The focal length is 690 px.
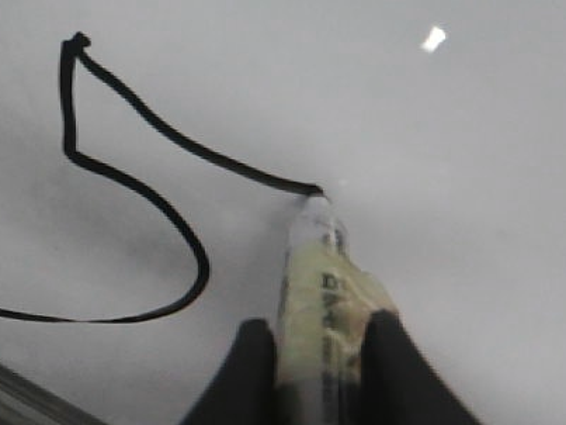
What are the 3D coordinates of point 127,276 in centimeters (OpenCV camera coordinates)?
(-5.1, 2.1, 23.0)

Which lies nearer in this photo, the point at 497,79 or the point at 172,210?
the point at 497,79

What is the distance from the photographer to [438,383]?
9.2 centimetres

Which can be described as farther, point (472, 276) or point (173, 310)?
point (173, 310)

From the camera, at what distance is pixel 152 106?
0.672 ft

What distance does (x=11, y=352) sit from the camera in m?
0.255

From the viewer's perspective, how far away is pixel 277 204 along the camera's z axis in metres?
0.205

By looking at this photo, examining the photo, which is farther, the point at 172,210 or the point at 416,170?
the point at 172,210

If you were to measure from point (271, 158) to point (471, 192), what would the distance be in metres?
0.057

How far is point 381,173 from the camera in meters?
0.191

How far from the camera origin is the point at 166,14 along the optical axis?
193mm

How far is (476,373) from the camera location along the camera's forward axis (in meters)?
0.207

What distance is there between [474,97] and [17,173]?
0.145 metres

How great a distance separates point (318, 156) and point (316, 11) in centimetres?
4.0

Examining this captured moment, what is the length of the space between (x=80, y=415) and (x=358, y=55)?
0.164 metres

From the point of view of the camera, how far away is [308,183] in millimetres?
199

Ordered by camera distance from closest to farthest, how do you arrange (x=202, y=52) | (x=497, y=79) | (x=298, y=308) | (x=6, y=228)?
1. (x=298, y=308)
2. (x=497, y=79)
3. (x=202, y=52)
4. (x=6, y=228)

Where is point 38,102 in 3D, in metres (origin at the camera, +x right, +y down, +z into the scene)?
(-0.075, -0.034, 0.215)

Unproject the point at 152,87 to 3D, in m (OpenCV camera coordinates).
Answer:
(-0.038, -0.036, 0.202)

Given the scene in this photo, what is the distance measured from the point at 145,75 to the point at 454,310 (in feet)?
0.372

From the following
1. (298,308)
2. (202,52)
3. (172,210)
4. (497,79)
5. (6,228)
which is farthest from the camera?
(6,228)

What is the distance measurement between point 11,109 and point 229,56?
75mm

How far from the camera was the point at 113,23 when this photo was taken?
199mm
